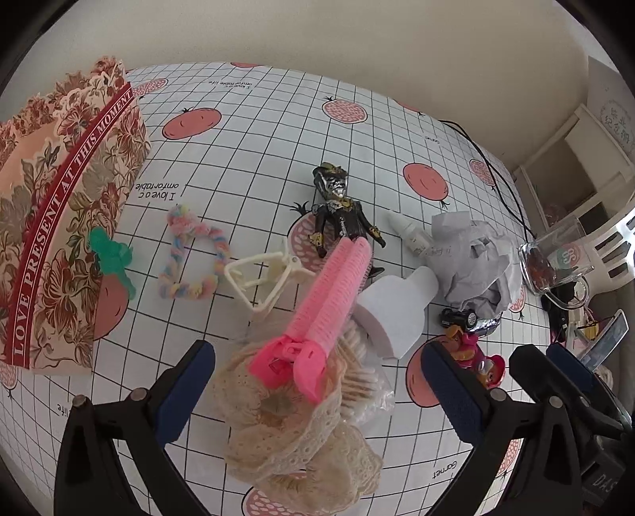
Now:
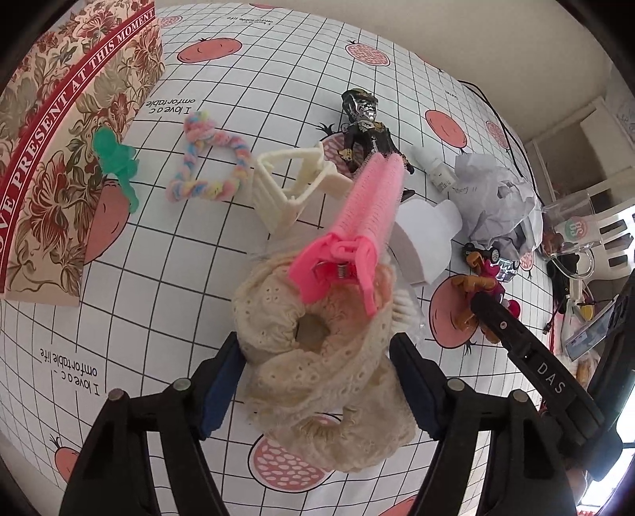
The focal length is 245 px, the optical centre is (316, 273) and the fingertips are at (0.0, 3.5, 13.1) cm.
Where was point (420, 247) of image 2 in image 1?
[387, 325]
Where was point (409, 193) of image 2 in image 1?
[378, 271]
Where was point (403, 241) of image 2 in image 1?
[371, 321]
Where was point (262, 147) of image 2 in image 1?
[240, 236]
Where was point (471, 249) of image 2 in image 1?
[446, 316]
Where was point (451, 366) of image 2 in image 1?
[431, 422]
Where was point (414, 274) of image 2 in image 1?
[383, 350]
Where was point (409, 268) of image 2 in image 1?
[379, 345]
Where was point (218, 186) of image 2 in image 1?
[198, 287]
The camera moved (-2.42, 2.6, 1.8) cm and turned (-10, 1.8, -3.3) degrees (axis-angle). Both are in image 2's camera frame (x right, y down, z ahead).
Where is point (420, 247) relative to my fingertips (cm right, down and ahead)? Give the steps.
Match in image 1: (387, 325)
Lens distortion: too large to triangulate
Estimated depth ~ 14.6 cm
Right of the camera ~ 6.7 cm
Down from the camera ~ -1.7 cm
From the fingertips = (right, down, depth) - fingertips = (6.7, -1.7, 14.6) - (0.0, 3.5, 13.1) = (6.7, -5.2, 1.5) cm
Is that point where the fingertips would close? no
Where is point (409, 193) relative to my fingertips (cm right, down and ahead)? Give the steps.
Match in image 1: (378, 271)
Lens distortion: too large to triangulate
Estimated depth ~ 16.0 cm
Right of the camera ~ 6.7 cm
Down from the camera ~ -5.7 cm
From the fingertips = (right, down, depth) - fingertips = (6.7, -5.7, 16.0) - (0.0, 3.5, 13.1) = (6.7, -9.2, 2.9) cm
Is that point where the fingertips would close? no
